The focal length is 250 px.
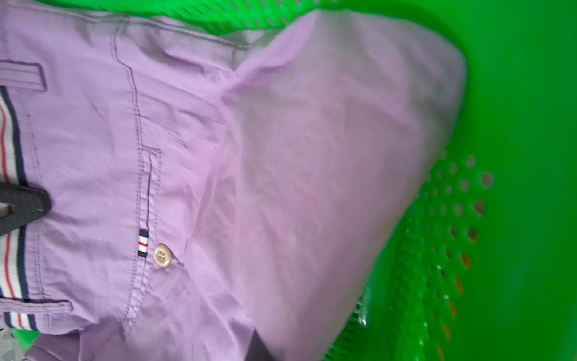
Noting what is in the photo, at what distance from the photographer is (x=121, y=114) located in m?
0.138

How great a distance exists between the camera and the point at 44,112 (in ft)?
0.474

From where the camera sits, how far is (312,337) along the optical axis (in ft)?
0.240

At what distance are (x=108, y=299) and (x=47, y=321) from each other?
1.93 inches

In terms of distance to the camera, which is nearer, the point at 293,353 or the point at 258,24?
the point at 293,353

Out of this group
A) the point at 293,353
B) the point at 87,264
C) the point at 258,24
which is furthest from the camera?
the point at 87,264

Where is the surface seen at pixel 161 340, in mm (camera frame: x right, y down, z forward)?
(-81, 95, 152)

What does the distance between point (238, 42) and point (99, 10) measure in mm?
81

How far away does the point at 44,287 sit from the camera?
166 millimetres

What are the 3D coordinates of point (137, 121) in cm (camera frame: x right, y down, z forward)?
(-8.5, -3.1, 13.7)

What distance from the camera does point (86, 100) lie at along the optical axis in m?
0.140

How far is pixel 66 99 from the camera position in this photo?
14.1 cm

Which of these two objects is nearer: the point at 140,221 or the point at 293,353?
the point at 293,353

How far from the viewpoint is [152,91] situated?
0.128m

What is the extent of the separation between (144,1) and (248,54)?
5.7cm

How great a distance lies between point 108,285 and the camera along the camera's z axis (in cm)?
16.4

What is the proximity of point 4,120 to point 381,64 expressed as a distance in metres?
0.210
